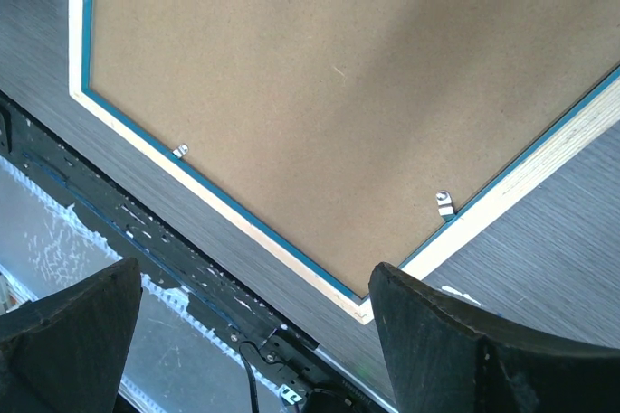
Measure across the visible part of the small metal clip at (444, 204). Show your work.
Real size: about 1.9 cm
Endpoints: (441, 190), (448, 220)
Apparent size = sqrt((448 - 441)^2 + (220 - 190)^2) = 31 px
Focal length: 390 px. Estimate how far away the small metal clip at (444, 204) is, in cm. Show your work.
Distance = focal length * real size / apparent size = 390 * 1.9 / 31 = 23.9 cm
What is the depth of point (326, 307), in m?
0.358
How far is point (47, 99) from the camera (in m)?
0.419
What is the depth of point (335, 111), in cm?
24.6
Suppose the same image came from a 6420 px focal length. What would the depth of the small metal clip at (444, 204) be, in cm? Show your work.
Distance = focal length * real size / apparent size = 6420 * 1.9 / 31 = 393.5 cm
